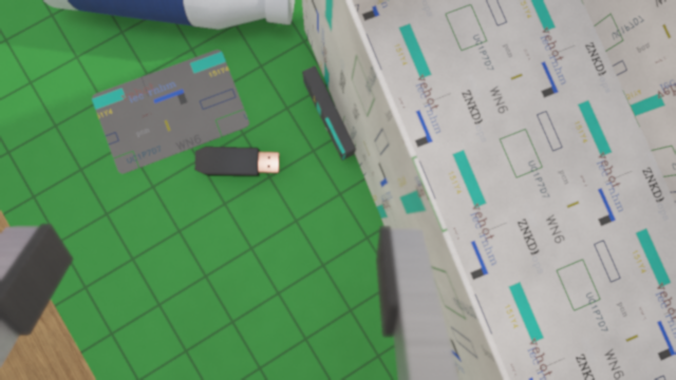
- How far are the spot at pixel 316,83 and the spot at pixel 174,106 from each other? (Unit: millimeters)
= 92
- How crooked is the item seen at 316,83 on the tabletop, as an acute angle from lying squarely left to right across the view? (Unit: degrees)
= 64
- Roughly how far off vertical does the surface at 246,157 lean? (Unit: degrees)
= 90
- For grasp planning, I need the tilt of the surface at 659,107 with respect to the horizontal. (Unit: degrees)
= 90
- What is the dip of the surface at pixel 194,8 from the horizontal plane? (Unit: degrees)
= 62
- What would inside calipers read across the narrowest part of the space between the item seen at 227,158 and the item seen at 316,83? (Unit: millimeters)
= 34
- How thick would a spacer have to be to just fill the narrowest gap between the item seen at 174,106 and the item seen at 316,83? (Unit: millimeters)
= 41
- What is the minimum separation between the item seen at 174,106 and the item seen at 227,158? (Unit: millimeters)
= 4
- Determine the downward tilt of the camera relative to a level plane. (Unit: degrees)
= 84
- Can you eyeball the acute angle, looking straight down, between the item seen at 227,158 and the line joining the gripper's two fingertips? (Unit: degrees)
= 1
